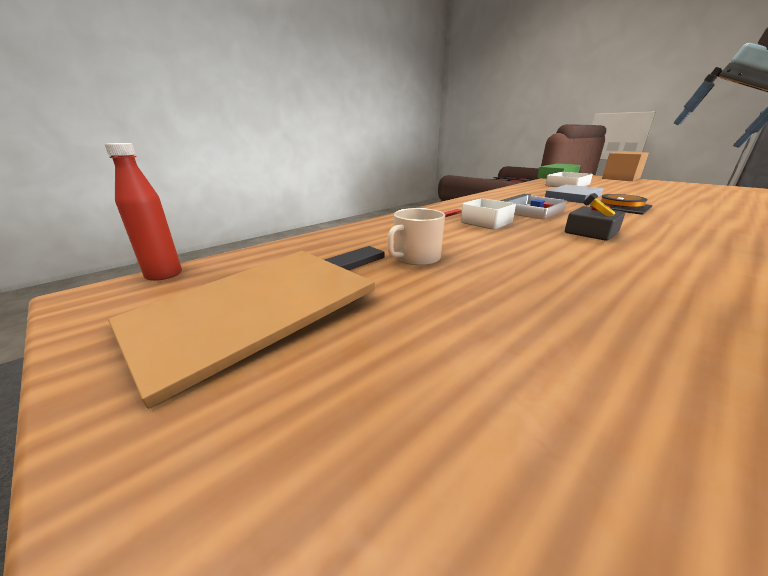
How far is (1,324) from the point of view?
213.5cm

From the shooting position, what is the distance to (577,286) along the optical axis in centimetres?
52.8

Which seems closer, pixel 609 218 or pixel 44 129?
pixel 609 218

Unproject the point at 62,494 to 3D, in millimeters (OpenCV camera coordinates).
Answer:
(-233, 150, 227)

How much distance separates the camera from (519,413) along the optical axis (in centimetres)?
29.1

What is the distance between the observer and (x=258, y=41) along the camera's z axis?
10.672 feet

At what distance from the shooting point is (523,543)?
0.654 feet

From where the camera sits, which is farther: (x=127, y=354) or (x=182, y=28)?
(x=182, y=28)

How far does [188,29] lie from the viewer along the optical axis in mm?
2846

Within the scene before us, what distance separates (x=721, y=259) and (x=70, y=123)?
12.933 feet

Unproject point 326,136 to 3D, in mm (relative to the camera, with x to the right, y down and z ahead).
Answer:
(-756, -1992, 4122)

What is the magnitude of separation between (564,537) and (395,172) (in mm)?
5398

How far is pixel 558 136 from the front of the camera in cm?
273.7

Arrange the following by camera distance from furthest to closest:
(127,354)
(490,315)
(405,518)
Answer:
1. (490,315)
2. (127,354)
3. (405,518)

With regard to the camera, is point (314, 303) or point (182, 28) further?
point (182, 28)

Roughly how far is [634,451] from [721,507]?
0.171 feet

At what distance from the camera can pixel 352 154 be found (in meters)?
4.49

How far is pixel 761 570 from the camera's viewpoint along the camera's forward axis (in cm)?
18.7

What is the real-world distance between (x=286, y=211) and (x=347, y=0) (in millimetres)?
2604

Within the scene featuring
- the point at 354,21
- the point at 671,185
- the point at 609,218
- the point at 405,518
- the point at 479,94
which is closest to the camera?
the point at 405,518

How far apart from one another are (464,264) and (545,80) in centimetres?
497.6

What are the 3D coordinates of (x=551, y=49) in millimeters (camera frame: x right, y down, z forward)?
(2181, -3105, 4082)

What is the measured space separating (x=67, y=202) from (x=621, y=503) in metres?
3.85
